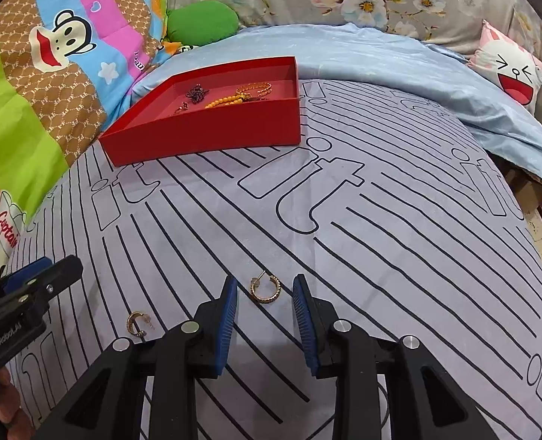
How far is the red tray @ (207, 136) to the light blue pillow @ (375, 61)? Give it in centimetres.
40.8 centimetres

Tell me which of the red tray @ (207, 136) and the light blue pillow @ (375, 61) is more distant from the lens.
the light blue pillow

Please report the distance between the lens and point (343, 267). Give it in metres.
0.136 metres

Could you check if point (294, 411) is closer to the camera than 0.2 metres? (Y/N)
Y

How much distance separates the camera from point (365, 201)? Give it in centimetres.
16.6 centimetres

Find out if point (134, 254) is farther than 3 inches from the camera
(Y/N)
Y

